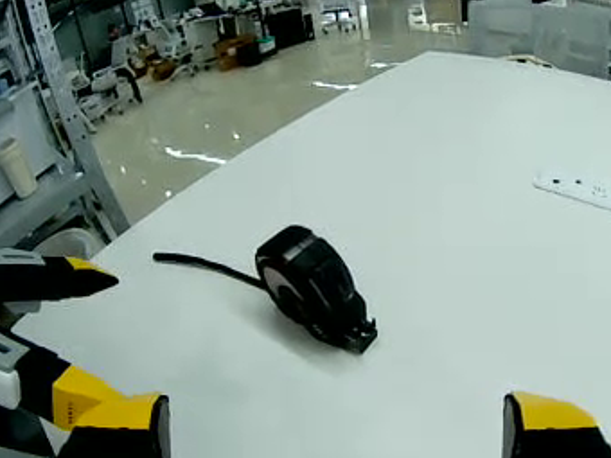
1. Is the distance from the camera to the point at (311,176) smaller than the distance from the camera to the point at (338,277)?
no
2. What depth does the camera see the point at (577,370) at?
8.9 inches
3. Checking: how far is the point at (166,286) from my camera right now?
15.8 inches
